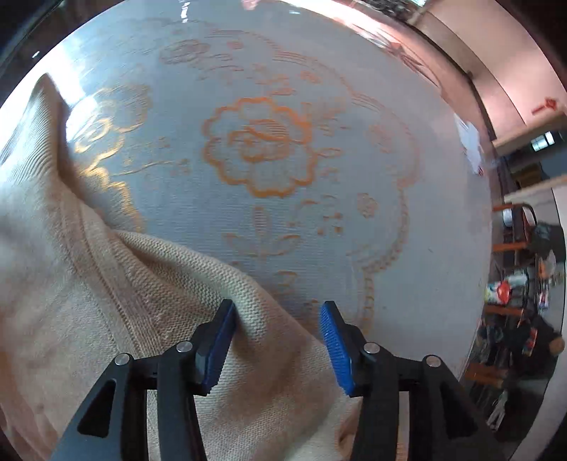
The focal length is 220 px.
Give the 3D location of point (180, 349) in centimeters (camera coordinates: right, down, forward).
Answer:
(-3.6, 3.7, 6.7)

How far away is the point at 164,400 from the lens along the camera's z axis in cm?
4.6

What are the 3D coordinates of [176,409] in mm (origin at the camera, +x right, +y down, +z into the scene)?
(-29, 45, 43)

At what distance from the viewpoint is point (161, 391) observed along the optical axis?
4.9 centimetres

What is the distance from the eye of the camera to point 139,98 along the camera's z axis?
0.382ft

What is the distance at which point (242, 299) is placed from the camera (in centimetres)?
9.3

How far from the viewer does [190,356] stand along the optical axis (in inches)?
2.55

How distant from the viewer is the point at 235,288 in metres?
0.093

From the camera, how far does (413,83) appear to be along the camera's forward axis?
160 mm

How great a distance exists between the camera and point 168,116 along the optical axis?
11.8 cm
